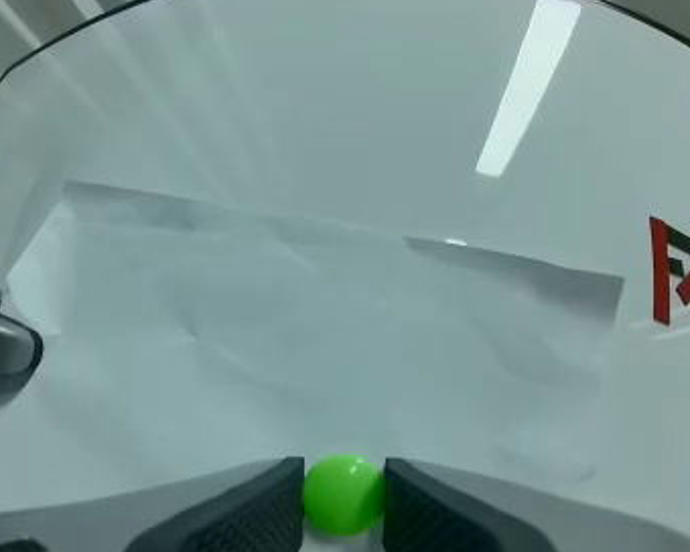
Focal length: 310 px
Operator: Is the distance from the camera to the small green ball magnet at (341, 494) smaller than the distance from the camera to the surface at (327, 317)? (Y/N)
Robot: Y
Operator: Is the distance from the camera to the surface at (398, 471) smaller than the distance from the camera to the surface at (346, 415)? (Y/N)
Robot: Y
Operator: Depth to the surface at (177, 317), please.
Robot: 13.3 centimetres
Operator: Can you tell how far the surface at (380, 376) is from the camera?
Robot: 12.2 centimetres
Operator: How far is the surface at (274, 404) from where the picture was taken?
Robot: 11.9 centimetres
Operator: How far from the camera would you say the surface at (415, 378) is?
Robot: 12.2 centimetres
Operator: How far are the surface at (415, 378) and the small green ball magnet at (341, 494) from each other?
Robot: 5.4 centimetres
